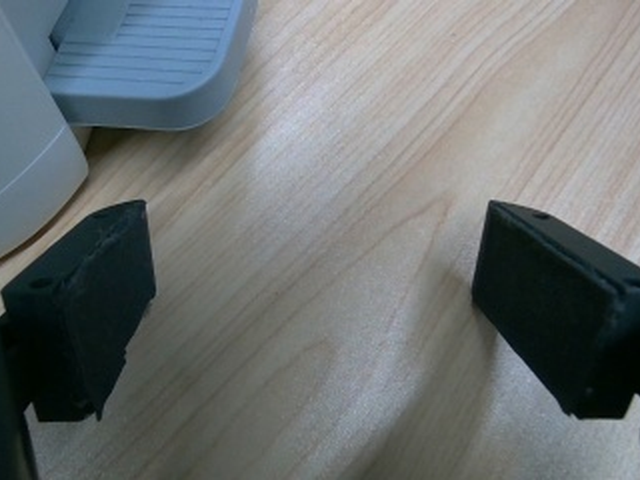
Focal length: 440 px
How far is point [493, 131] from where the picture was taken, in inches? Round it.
~5 in
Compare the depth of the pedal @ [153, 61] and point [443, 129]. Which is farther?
Point [443, 129]
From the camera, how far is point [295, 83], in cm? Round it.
~13 cm
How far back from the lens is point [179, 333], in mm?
~97 mm
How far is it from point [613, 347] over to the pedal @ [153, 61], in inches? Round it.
~4 in
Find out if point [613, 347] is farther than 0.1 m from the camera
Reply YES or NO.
NO
